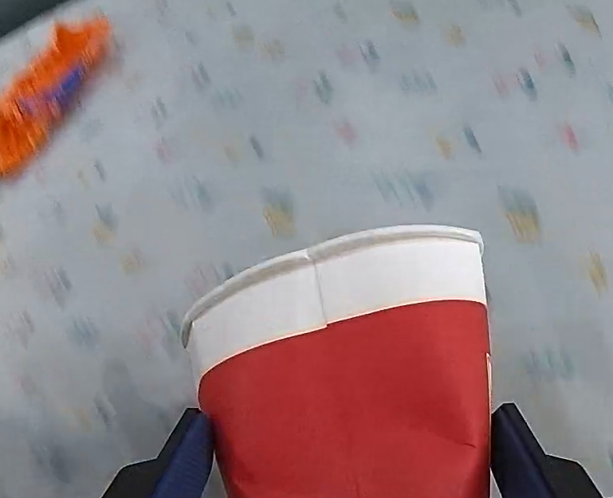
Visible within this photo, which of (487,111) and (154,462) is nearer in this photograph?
(154,462)

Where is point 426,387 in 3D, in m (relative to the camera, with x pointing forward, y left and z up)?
(0.101, -0.026, -0.030)

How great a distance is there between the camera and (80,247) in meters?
0.234

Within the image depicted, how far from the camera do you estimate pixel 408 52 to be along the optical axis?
230 millimetres

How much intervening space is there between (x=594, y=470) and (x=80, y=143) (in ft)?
1.004

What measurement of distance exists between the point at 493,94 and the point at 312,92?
0.282 feet

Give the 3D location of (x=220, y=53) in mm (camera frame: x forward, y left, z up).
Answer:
(274, 52, 115)

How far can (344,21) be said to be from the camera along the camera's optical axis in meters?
0.256

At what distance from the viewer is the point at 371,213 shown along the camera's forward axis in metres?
0.192

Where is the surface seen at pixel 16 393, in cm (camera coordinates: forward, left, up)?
(20.5, 14.4, -6.6)

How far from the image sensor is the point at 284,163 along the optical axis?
0.711ft

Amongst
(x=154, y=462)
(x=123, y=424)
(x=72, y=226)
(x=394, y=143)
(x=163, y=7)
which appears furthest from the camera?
(x=163, y=7)

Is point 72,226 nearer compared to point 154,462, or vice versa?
point 154,462

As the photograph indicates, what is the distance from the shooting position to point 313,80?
0.238 m

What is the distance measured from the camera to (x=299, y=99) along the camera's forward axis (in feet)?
0.768

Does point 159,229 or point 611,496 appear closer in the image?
point 611,496

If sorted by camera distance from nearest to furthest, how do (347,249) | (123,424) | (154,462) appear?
(154,462) → (347,249) → (123,424)

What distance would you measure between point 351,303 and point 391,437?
0.103 ft

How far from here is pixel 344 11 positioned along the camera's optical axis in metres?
0.261

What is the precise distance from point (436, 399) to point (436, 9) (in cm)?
22.1

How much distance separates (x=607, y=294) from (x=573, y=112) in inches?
3.37

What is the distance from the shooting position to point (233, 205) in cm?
21.4

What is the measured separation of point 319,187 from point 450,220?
0.057 meters
